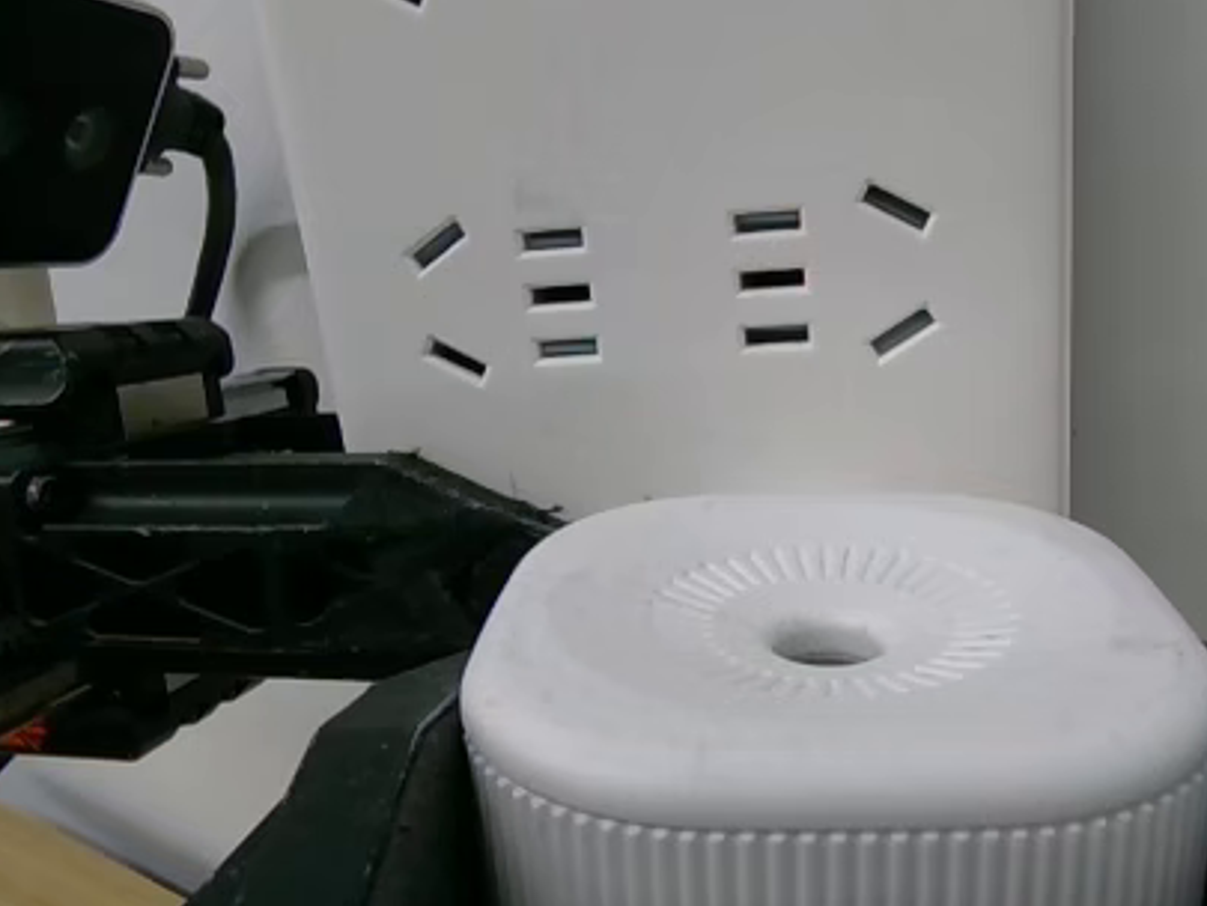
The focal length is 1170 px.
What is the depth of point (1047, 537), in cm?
10.7
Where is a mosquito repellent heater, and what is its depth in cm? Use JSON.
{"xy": [844, 832], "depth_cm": 7.0}
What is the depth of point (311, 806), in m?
0.07
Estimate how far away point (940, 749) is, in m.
0.07
